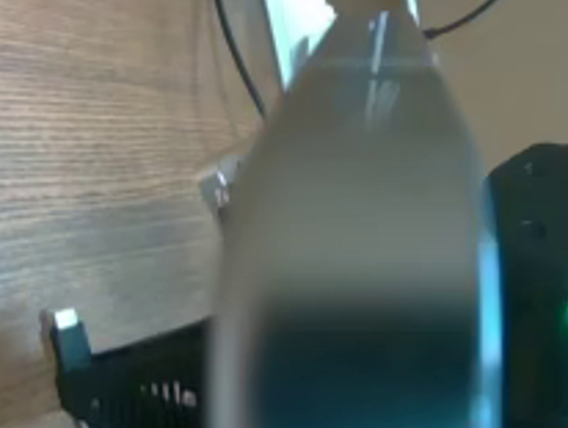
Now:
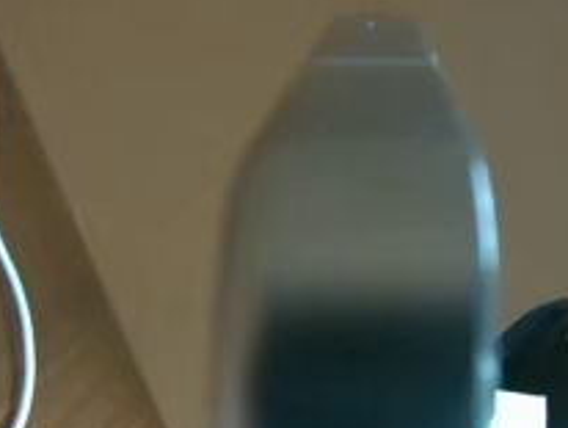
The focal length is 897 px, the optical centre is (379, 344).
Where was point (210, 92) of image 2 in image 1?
out of view
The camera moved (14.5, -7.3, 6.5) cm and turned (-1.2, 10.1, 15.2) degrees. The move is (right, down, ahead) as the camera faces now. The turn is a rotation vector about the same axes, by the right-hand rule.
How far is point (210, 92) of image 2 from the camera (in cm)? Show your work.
Match in image 1: out of view, so can't triangulate
Depth by eye ≈ 86.8 cm
